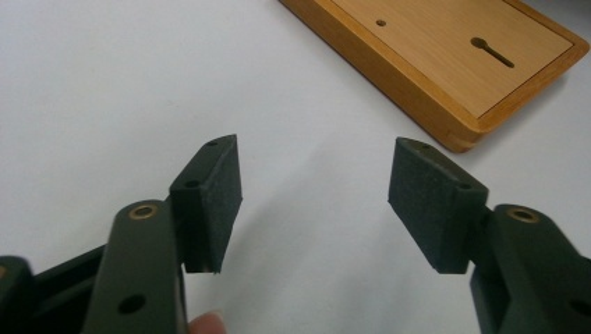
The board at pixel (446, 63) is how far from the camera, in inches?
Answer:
6
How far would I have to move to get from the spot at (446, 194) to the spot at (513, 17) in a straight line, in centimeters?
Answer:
18
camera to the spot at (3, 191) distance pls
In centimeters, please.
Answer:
13
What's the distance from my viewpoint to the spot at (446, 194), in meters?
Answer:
0.08
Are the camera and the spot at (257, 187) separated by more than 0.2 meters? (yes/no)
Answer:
no
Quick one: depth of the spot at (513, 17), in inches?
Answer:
8
